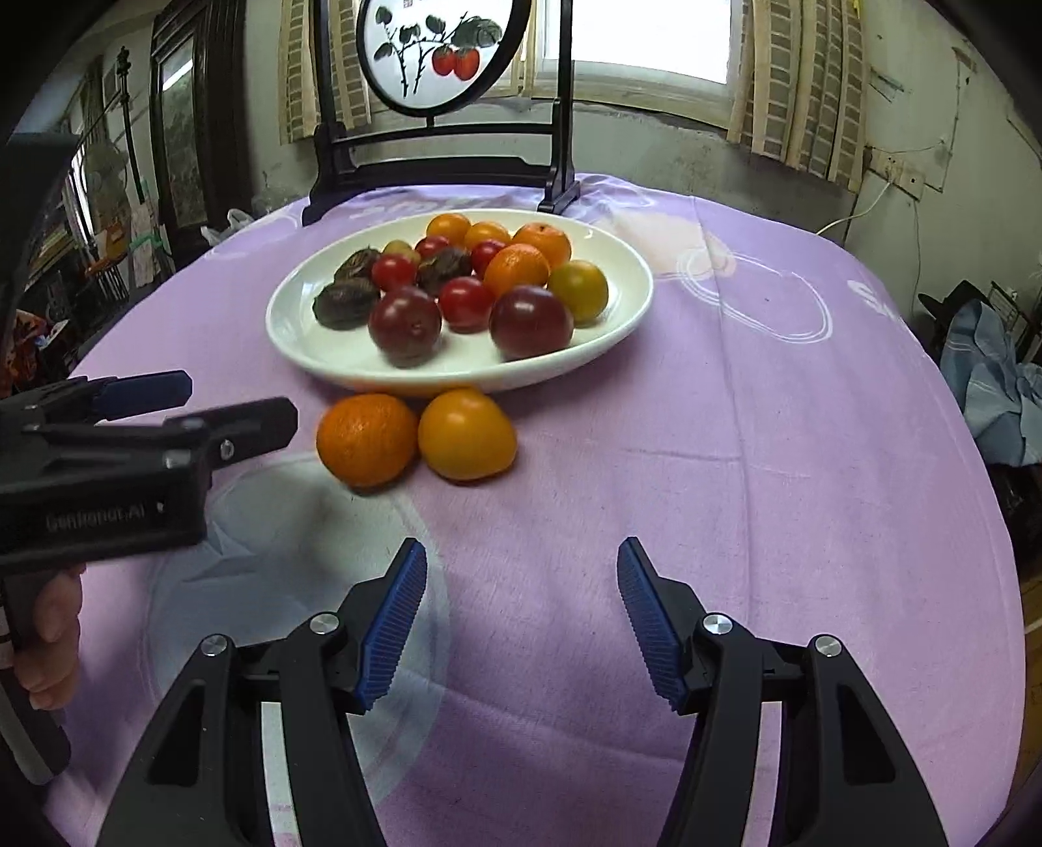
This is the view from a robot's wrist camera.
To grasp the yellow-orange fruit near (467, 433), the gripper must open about 0.039 meters.
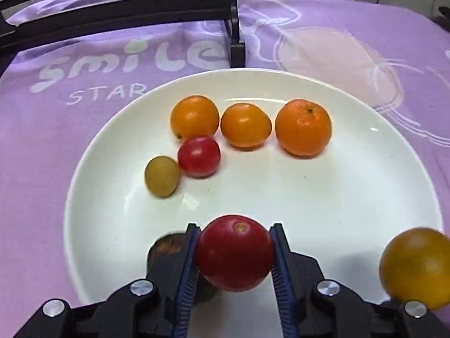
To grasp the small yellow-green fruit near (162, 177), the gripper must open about 0.026 meters.
